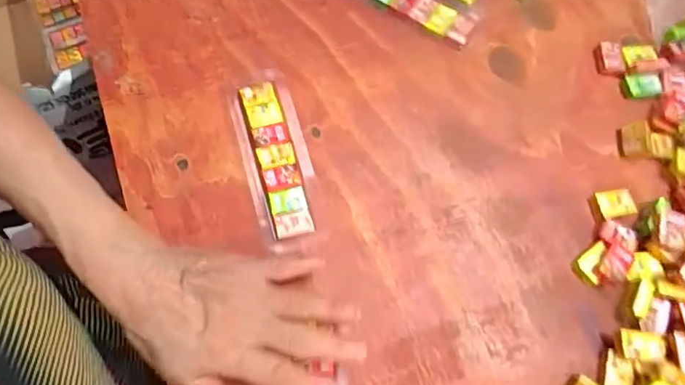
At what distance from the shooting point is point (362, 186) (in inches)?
15.66

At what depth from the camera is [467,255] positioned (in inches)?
15.25

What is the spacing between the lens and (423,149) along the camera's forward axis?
1.352 feet

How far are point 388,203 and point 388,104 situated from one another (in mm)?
82

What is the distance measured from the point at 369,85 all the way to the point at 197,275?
0.203m

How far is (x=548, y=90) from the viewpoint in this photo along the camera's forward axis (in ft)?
1.449

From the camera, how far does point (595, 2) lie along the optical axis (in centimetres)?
46.6

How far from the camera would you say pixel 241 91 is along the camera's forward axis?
396 mm

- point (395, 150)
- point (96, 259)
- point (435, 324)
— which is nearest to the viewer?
point (96, 259)

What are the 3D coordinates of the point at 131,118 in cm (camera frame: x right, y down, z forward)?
(-15.9, -5.6, 38.6)

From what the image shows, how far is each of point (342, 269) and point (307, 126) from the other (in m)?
0.109

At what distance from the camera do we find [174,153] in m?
0.385

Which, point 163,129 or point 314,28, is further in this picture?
point 314,28

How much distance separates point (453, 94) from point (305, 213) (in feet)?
0.507

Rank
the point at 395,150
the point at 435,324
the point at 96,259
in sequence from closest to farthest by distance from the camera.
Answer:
1. the point at 96,259
2. the point at 435,324
3. the point at 395,150

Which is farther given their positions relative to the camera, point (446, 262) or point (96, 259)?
point (446, 262)

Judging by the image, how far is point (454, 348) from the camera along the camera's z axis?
368 millimetres

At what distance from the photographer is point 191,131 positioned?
39.0 cm

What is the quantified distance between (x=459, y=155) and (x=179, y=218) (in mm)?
212

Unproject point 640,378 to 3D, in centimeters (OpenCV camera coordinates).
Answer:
(18.5, 11.7, 37.0)

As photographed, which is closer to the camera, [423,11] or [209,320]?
[209,320]

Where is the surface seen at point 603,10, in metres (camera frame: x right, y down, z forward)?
(0.213, -0.151, 0.465)

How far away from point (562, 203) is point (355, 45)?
0.640 feet
